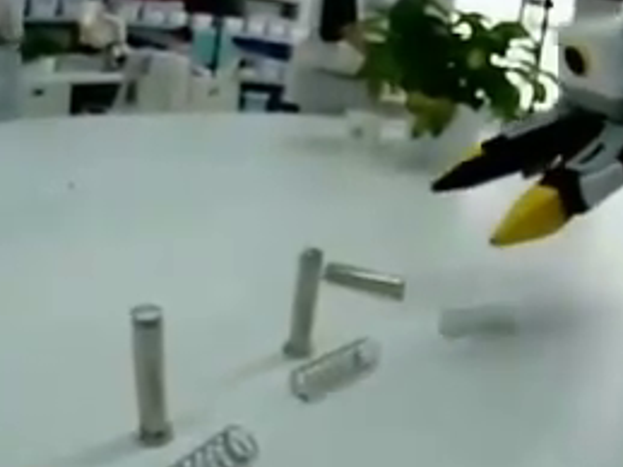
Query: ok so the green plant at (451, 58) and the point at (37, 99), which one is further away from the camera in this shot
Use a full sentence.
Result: Given the green plant at (451, 58) and the point at (37, 99), the farther one from the lens is the point at (37, 99).
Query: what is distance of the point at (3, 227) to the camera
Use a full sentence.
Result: In this image, the depth of the point at (3, 227) is roughly 38.8 centimeters.
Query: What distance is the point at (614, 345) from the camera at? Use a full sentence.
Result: The image puts the point at (614, 345) at a depth of 32.0 centimeters.
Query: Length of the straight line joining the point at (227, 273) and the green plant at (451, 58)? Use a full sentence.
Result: The distance separating the point at (227, 273) and the green plant at (451, 58) is roughly 66.2 centimeters.
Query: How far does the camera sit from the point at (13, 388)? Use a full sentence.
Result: The depth of the point at (13, 388) is 20.2 centimeters.
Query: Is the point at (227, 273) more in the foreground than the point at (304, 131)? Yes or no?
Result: yes
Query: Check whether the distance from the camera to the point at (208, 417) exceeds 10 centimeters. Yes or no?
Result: yes
